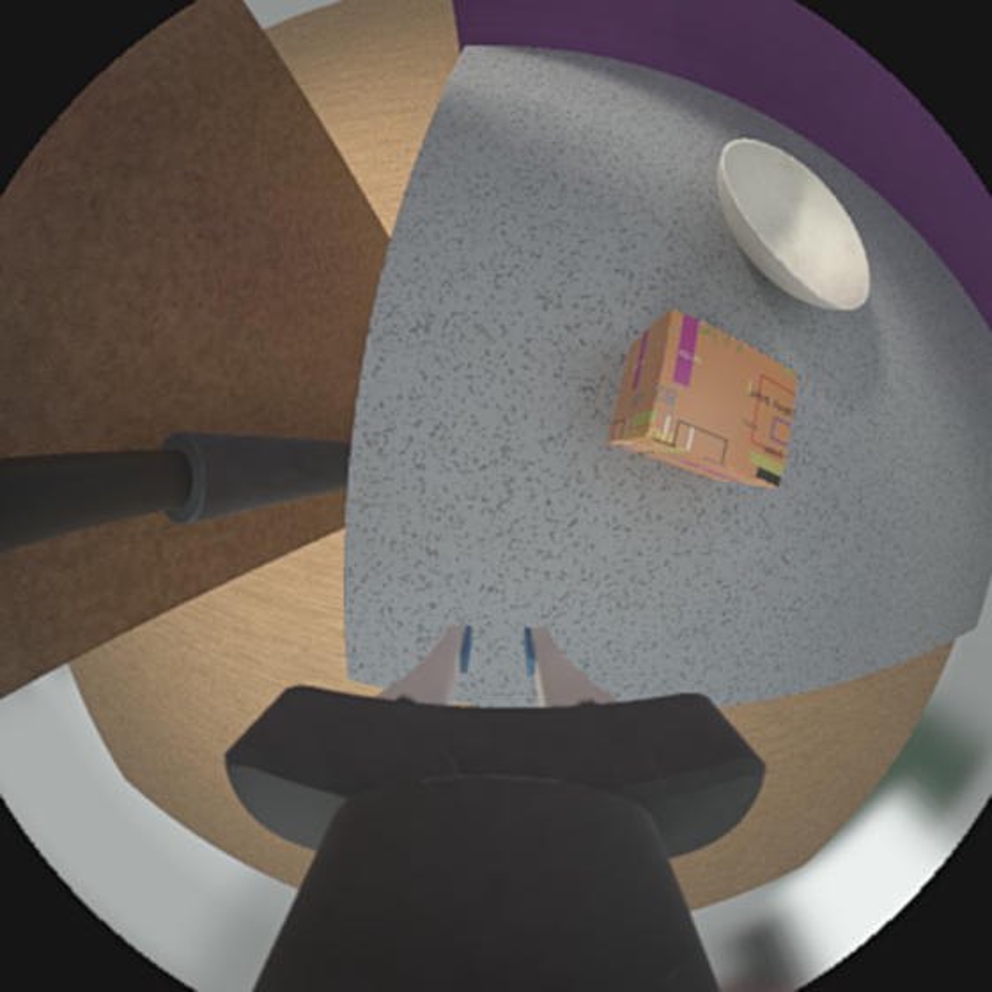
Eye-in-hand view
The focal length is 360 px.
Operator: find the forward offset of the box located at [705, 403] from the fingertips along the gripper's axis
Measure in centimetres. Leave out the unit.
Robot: 6.3
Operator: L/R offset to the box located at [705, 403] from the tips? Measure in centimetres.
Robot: right 11.2
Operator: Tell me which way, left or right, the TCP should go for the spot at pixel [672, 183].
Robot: right
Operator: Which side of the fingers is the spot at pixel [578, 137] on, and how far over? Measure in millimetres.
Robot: right 76
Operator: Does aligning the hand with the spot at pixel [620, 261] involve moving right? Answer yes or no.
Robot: Yes
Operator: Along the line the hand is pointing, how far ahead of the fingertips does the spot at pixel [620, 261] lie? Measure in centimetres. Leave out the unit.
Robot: 13.7
